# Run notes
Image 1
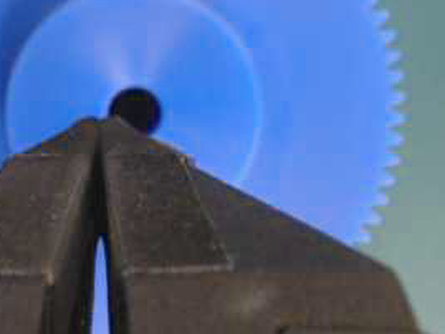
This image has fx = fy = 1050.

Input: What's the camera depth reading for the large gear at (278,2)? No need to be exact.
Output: 250 mm
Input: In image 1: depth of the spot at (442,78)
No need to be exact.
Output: 270 mm
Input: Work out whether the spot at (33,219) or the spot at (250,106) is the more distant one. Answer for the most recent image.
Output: The spot at (250,106)
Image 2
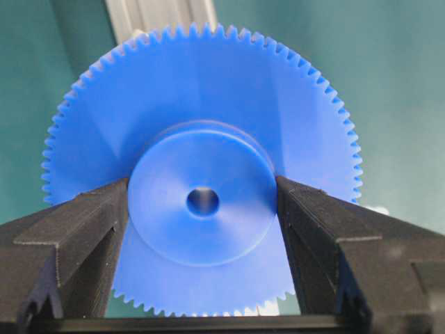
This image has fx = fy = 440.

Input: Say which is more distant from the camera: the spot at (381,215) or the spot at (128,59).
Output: The spot at (128,59)
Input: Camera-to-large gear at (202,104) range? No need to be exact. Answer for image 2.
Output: 158 mm
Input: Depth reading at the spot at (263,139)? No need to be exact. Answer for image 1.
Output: 252 mm
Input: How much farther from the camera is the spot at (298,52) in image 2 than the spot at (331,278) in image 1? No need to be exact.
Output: 198 mm
